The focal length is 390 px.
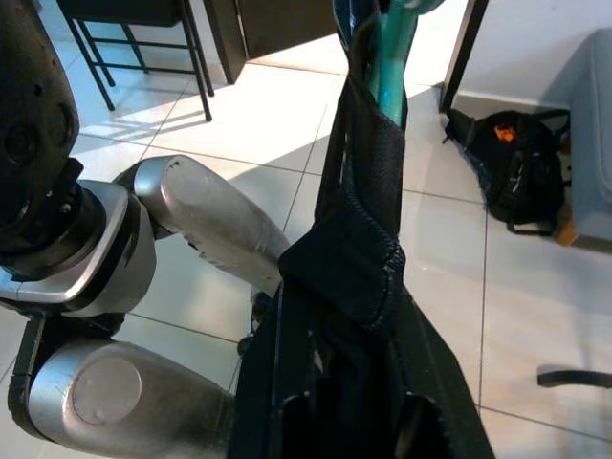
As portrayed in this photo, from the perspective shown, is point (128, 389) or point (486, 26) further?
point (486, 26)

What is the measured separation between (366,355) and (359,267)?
0.056 ft

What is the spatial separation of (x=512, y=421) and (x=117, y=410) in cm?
80.8

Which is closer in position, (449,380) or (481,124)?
(449,380)

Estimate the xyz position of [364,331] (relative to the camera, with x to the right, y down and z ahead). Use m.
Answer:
(0.011, 0.020, 0.071)

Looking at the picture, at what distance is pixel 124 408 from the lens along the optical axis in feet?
0.990

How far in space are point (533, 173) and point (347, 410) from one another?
1024mm

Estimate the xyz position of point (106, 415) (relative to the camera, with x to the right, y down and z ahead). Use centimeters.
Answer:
(-15.4, 14.9, 29.3)

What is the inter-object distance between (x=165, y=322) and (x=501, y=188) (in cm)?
85.5

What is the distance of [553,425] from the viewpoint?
0.793m

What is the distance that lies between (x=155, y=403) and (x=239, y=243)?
0.659 feet

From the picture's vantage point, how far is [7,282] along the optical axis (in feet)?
0.934

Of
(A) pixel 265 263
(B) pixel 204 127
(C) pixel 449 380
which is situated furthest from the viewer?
(B) pixel 204 127

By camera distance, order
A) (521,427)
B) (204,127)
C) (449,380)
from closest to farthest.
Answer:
1. (449,380)
2. (521,427)
3. (204,127)

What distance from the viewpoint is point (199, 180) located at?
0.428 metres

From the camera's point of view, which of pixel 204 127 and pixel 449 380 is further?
pixel 204 127

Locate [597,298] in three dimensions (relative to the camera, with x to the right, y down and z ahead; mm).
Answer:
(659, 175, 869)

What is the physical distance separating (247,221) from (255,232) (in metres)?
0.021

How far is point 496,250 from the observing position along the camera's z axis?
924mm

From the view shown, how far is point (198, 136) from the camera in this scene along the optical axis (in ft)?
4.025

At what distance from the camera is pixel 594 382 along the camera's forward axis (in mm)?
761

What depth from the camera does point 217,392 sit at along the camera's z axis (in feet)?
1.263

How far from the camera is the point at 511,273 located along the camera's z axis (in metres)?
0.896
